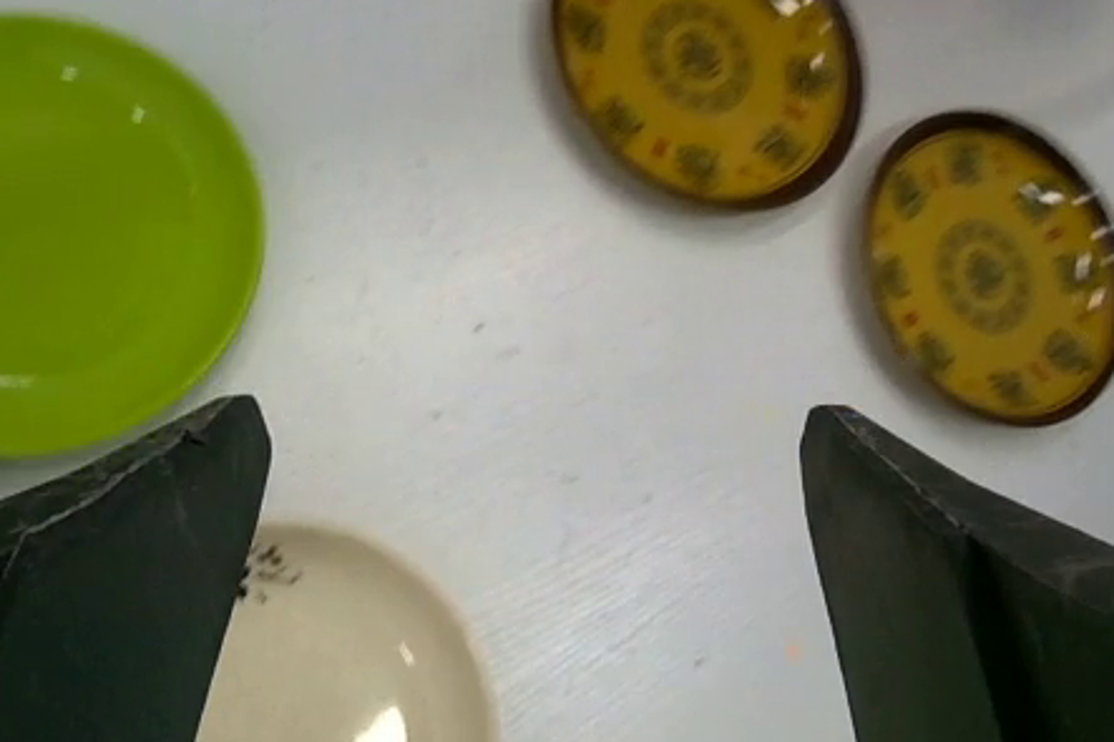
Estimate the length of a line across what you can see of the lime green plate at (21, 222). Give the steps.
Physical size: about 15.2 cm
Opposite edges: (21, 16), (21, 456)
Size in pixels = 456 - 16 = 440 px
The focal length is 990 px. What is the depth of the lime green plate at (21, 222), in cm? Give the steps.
Distance = focal length * physical size / size in pixels = 990 * 15.2 / 440 = 34.2 cm
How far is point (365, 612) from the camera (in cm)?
34.1
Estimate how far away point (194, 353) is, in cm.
33.4
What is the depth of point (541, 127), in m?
0.408
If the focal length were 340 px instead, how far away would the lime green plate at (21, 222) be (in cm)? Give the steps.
Distance = focal length * physical size / size in pixels = 340 * 15.2 / 440 = 11.7 cm
